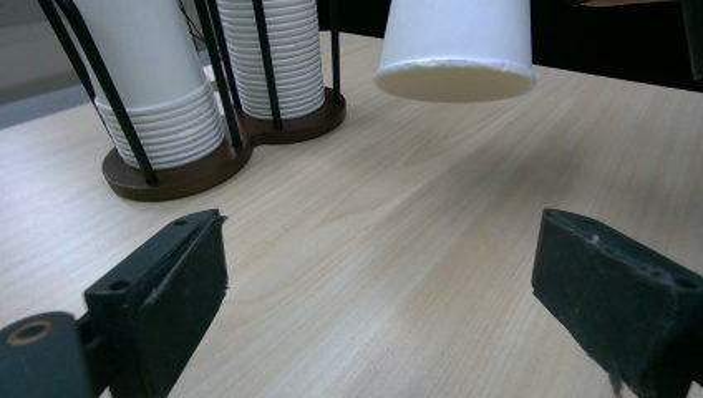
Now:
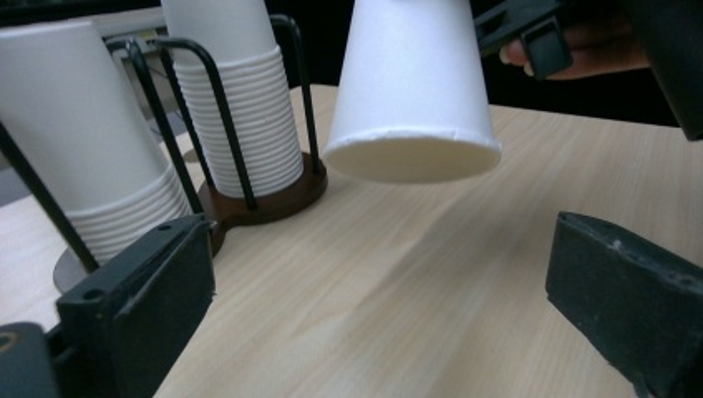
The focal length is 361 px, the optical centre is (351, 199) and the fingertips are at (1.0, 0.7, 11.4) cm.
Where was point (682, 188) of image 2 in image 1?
[670, 137]
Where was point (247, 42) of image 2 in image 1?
out of view
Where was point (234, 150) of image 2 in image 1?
[267, 72]
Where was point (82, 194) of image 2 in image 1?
[135, 93]
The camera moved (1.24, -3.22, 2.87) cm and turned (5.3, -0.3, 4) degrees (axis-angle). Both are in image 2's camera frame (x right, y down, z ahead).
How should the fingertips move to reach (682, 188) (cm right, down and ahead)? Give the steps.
Match in image 1: (670, 137)
Lens distortion: small
Corrected for the turn = (670, 137) rotated by (-5.3, 0.3, -4) degrees = (665, 149)
Parallax in y = 149 − 188 = -39 px
Pixels from centre = 149 − 199 = -50 px
Depth = (focal length × move down − pixels from centre × move ahead) / parallax = (361 × (-3.22) − (-50) × 2.87) / (-39) = (-1162.42 − (-143.5)) / (-39) = -1018.92 / (-39) = 26.1 cm
Right of the camera ≈ 24.2 cm
Down from the camera ≈ -0.8 cm
Offset = (right, down, depth) − fingertips = (24.2, -0.8, 26.1) − (1.0, 0.7, 11.4) = (23.2, -1.5, 14.7) cm
Would closing now pinch that exact spot? no
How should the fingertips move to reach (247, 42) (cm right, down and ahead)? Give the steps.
Match in image 1: out of view, so can't triangulate
Depth ≈ 22.9 cm
Right of the camera = (x − centre x) × depth / focal length = (247 − 351) × 22.9 / 361 = -6.6 cm
Down from the camera = (y − centre y) × depth / focal length = (42 − 199) × 22.9 / 361 = -10.0 cm
Offset = (right, down, depth) − fingertips = (-6.6, -10.0, 22.9) − (1.0, 0.7, 11.4) = (-7.6, -10.7, 11.5) cm
Would closing now pinch that exact spot? no
